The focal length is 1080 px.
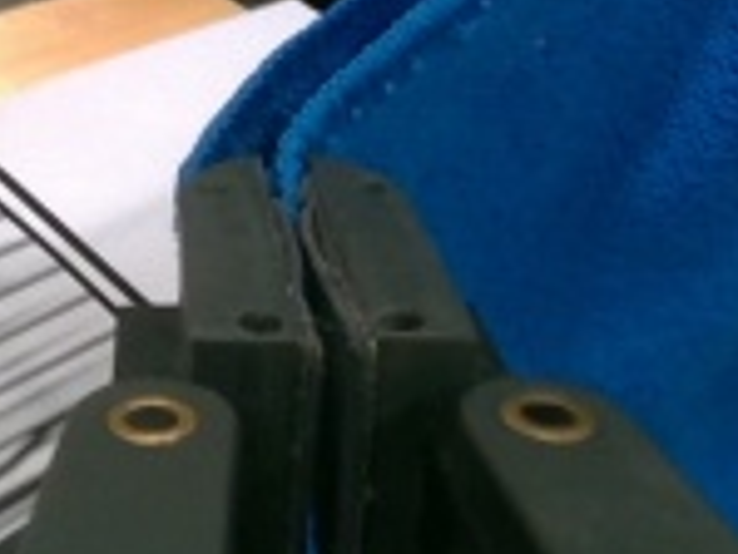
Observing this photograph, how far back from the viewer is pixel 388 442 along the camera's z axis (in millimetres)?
80

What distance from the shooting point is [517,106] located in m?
0.159

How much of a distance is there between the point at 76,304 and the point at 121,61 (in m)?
0.189

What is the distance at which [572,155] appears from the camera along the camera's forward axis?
0.172 metres

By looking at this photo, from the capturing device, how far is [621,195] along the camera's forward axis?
7.18 inches

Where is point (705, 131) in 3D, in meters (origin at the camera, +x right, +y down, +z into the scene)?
(0.053, -0.024, 0.186)

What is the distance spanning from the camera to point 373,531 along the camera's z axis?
0.269 ft

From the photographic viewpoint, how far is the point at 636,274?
0.189 metres

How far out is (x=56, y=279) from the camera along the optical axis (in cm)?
41.4

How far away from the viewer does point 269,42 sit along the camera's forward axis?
602 millimetres

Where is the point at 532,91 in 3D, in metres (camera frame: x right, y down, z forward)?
(0.023, -0.027, 0.161)

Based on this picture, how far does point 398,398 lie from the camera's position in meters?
0.079

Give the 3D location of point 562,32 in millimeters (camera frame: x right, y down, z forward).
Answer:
(27, -36, 162)
